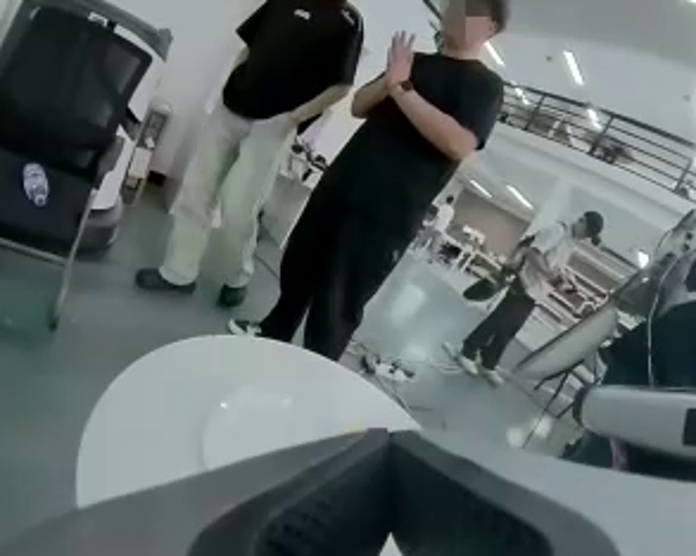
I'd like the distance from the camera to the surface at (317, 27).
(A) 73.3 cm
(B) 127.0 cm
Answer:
B
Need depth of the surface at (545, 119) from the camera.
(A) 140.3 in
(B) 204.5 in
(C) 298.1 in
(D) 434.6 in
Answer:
B
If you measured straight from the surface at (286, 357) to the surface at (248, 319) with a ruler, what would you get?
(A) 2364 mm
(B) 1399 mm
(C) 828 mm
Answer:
B
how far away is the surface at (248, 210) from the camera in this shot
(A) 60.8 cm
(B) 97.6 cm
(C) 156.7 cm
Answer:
C
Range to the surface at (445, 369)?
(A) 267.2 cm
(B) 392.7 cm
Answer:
A
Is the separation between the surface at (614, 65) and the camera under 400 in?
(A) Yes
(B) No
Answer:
A
